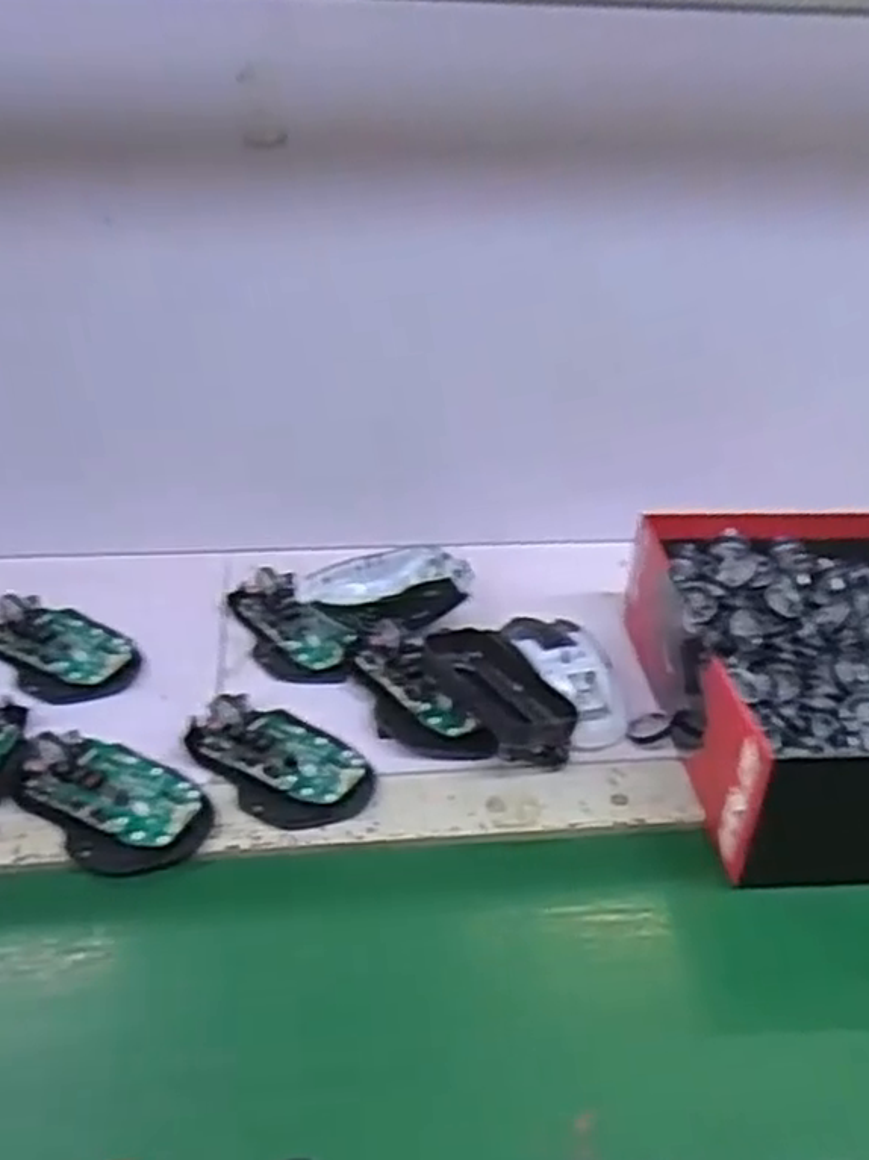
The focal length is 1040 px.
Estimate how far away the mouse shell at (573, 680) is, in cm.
64.3
